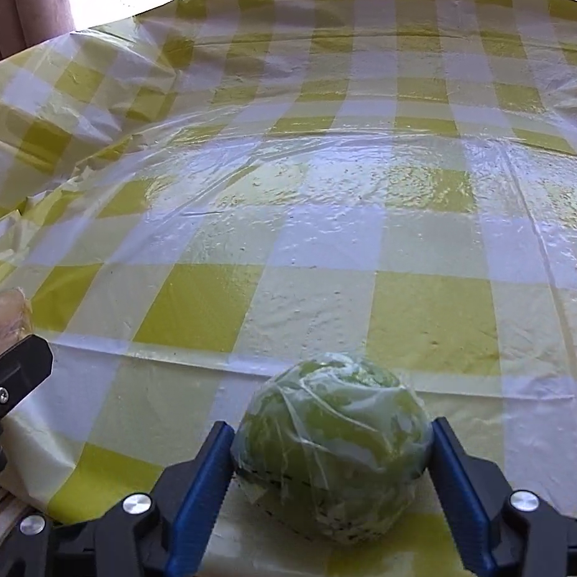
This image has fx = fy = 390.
Depth estimate for the green fruit @ (332,444), please. (Unit: inches) Round it. Digits only.
4
How wide must the gripper open to fit around the green fruit @ (332,444)? (Unit: inches) Round it. Digits only.
2
